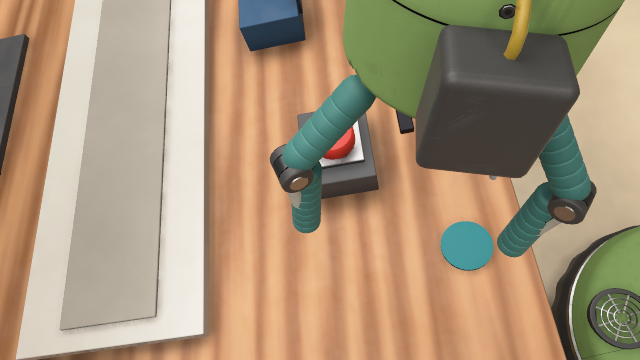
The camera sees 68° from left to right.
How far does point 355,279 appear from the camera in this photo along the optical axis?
0.638 metres

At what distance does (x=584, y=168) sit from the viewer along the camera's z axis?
17.8 centimetres

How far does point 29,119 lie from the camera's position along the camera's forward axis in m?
0.862

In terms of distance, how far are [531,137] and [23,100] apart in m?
0.982

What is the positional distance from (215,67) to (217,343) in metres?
0.462

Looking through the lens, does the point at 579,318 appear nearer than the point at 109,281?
No

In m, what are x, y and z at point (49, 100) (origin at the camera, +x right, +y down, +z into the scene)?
(-0.494, -0.145, 0.873)

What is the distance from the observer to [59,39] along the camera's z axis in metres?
0.937

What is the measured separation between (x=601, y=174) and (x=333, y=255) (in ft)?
3.967

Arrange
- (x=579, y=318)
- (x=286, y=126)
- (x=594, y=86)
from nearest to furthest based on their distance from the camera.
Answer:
(x=286, y=126) → (x=579, y=318) → (x=594, y=86)

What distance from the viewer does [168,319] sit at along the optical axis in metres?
0.637

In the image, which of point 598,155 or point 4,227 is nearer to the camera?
point 4,227

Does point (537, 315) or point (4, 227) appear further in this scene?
point (4, 227)

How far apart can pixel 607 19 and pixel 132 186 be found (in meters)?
0.703

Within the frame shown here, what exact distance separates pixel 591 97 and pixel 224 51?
52.20 inches

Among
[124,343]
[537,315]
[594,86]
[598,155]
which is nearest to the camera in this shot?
[537,315]

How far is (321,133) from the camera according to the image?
17.7cm

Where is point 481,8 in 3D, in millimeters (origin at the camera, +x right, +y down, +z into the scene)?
(39, -42, 117)

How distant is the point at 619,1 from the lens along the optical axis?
125 millimetres

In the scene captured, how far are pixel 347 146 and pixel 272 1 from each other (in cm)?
31.9

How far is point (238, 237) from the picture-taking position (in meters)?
0.693

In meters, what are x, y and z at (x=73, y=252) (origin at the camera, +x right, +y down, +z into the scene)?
(-0.360, 0.106, 0.699)

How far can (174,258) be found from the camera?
0.673 metres
